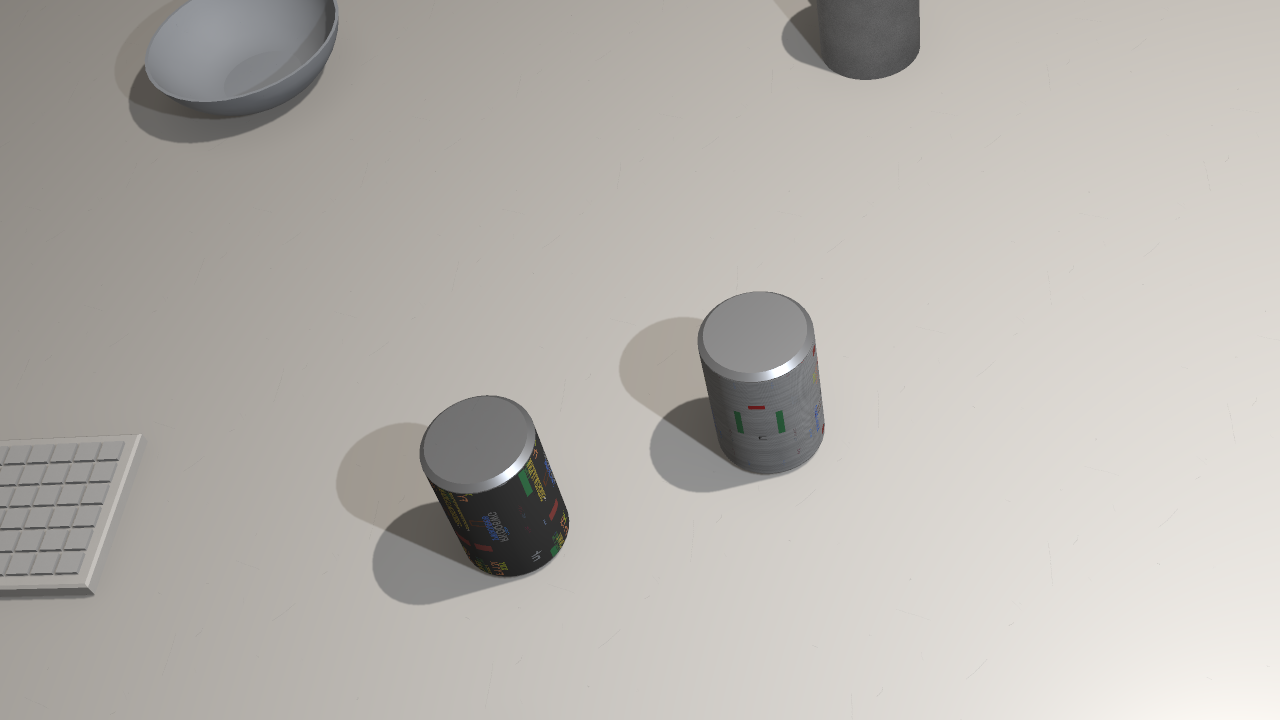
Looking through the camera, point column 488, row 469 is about 33.4 in away.
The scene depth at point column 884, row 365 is 38.7 in.
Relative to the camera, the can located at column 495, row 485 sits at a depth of 33.2 in.
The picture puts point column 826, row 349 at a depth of 39.4 in.
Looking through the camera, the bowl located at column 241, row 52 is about 52.6 in away.
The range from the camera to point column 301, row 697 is 35.3 in.
